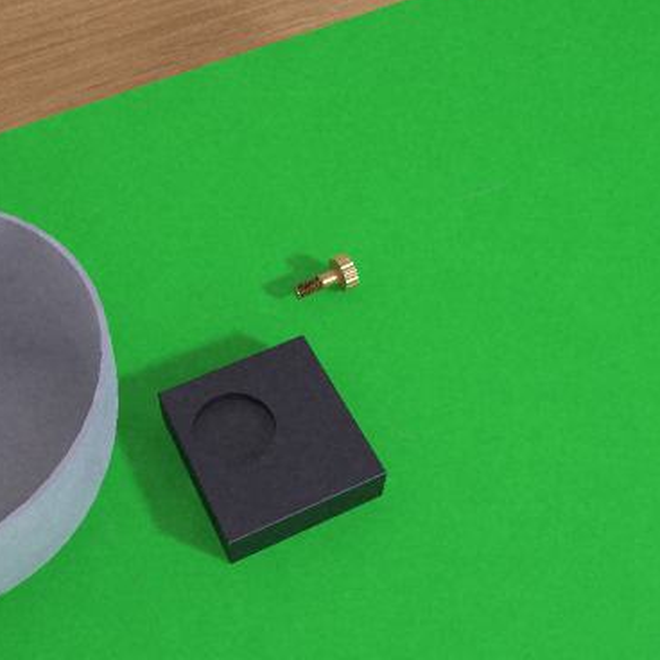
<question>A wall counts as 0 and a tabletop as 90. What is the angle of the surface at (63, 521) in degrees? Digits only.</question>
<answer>7</answer>
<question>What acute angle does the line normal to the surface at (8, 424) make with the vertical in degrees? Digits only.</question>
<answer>0</answer>
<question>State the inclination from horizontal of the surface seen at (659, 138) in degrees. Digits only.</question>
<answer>0</answer>
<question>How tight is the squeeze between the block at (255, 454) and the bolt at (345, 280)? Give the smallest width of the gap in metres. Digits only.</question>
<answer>0.032</answer>
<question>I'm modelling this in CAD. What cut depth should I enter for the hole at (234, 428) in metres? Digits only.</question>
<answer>0.005</answer>
